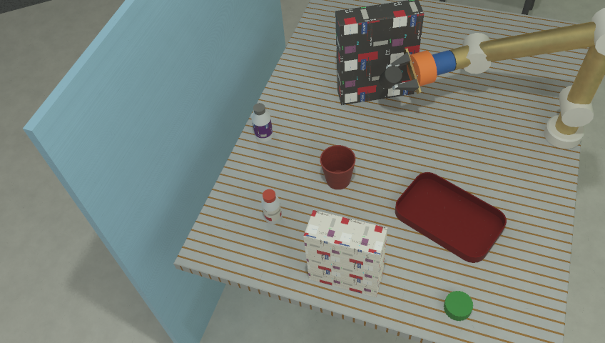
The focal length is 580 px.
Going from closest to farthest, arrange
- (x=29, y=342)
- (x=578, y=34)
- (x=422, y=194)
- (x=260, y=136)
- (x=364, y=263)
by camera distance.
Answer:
1. (x=364, y=263)
2. (x=578, y=34)
3. (x=422, y=194)
4. (x=260, y=136)
5. (x=29, y=342)

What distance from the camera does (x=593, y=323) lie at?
2.02 meters

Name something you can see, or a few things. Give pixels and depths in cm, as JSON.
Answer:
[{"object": "box", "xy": [374, 47], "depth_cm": 144.1}, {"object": "bottle", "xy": [262, 123], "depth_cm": 147.6}, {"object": "tray", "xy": [450, 216], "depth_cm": 135.9}, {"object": "cylinder", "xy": [390, 77], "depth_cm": 138.8}]

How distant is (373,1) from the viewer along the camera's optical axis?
1.85 m

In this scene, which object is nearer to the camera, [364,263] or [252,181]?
[364,263]

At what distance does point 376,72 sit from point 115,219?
0.75m

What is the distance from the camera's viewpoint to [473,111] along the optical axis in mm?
1550

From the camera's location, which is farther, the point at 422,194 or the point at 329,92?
the point at 329,92

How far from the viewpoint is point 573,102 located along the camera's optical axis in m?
1.36

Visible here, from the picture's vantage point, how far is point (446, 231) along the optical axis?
133.7 cm

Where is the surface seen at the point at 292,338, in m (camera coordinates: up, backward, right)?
(-0.596, -2.062, -0.037)

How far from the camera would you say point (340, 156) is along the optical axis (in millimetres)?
1425

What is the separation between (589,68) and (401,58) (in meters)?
0.42

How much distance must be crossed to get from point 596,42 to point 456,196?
0.45 m

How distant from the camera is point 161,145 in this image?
4.846ft

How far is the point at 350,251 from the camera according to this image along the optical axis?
112.5 centimetres

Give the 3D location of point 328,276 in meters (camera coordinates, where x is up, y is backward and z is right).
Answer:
(-0.228, -1.248, 0.056)

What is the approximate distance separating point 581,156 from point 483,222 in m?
1.35
